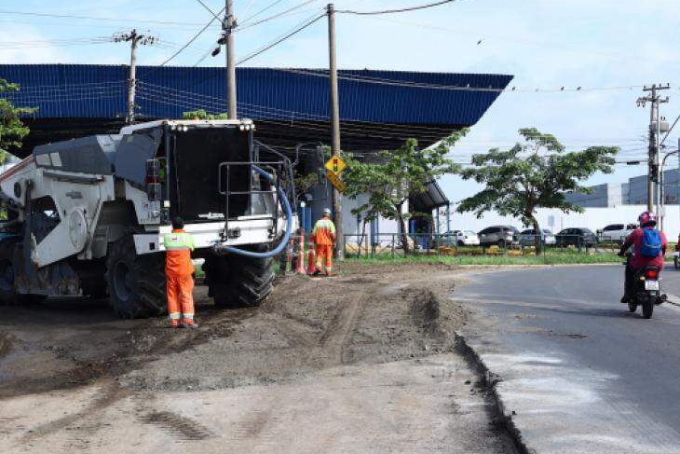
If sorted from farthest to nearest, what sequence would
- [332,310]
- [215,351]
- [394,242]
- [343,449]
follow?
1. [394,242]
2. [332,310]
3. [215,351]
4. [343,449]

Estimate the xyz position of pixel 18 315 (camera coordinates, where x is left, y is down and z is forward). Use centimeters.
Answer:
(590, 162, 1842)

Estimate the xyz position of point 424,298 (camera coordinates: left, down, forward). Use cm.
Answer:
(-150, 127, 1760)

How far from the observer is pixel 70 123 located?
177ft

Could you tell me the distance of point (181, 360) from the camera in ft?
38.6

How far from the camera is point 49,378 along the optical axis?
432 inches

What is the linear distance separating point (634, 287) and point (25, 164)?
1139 centimetres

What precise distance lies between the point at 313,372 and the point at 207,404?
1960mm

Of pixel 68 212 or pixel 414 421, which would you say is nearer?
pixel 414 421

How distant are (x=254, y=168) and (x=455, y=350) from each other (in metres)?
5.81

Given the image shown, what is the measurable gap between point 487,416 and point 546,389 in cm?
91

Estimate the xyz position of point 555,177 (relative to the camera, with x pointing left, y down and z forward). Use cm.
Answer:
(-1095, -251, 5022)

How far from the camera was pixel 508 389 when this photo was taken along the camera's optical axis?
28.4 ft

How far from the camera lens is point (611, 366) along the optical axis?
10.2 metres

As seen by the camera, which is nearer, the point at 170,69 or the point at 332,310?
the point at 332,310

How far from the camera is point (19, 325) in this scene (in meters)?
16.6

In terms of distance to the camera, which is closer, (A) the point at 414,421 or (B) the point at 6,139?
(A) the point at 414,421

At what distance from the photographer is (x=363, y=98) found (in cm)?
5543

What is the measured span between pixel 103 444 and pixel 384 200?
38.6 metres

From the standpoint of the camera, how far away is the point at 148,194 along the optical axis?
1548 cm

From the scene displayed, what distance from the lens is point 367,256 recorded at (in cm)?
4065

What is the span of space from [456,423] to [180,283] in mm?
7748

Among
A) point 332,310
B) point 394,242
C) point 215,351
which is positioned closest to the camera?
point 215,351
